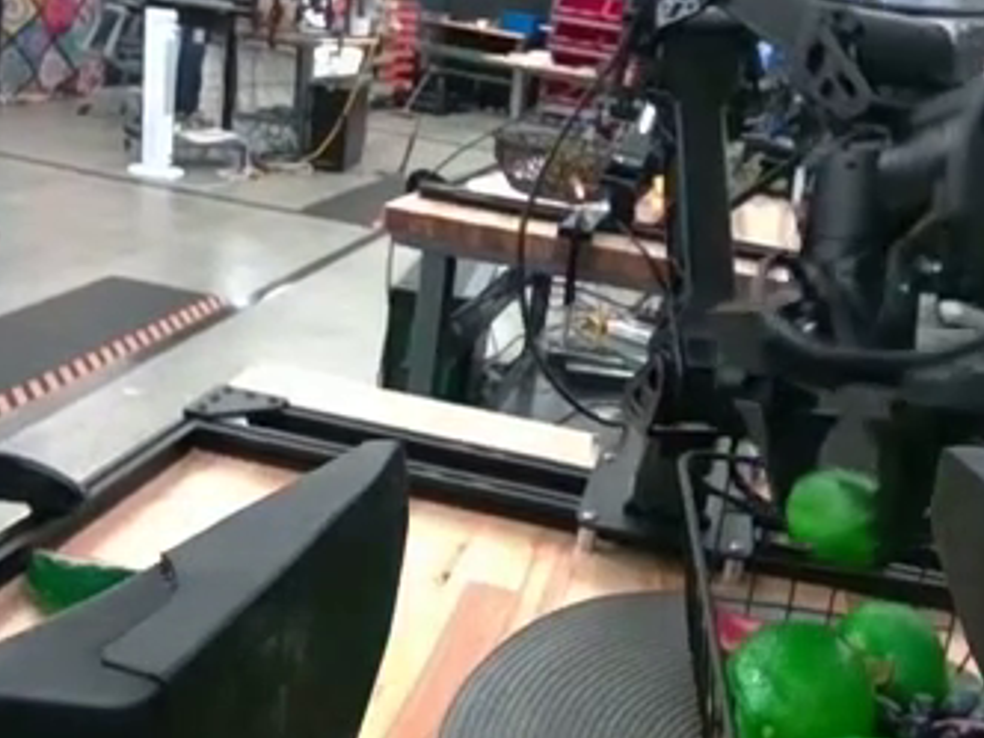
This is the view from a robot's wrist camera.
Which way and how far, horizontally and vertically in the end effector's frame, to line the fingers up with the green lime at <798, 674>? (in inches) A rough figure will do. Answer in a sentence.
Aligning the claw with the green lime at <798, 674> in the end effector's frame takes 3 in right and 9 in down.
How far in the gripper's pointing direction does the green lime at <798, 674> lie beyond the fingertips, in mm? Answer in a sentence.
The gripper's remaining advance to be level with the green lime at <798, 674> is 246 mm.
